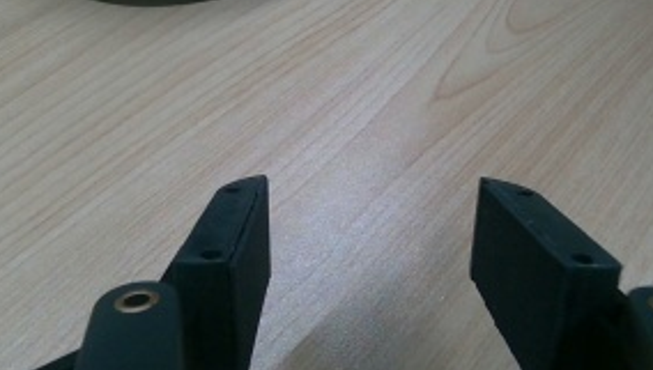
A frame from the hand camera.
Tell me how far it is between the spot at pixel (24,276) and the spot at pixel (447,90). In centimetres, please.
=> 13.9 centimetres.
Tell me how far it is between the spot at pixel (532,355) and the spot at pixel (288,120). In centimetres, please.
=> 10.8 centimetres.
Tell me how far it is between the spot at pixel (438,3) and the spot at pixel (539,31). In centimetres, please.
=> 4.0 centimetres.
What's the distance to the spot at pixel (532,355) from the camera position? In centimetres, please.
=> 7.9 centimetres.
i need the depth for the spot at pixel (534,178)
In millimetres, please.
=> 145 millimetres.
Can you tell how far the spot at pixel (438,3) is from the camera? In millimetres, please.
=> 197 millimetres.
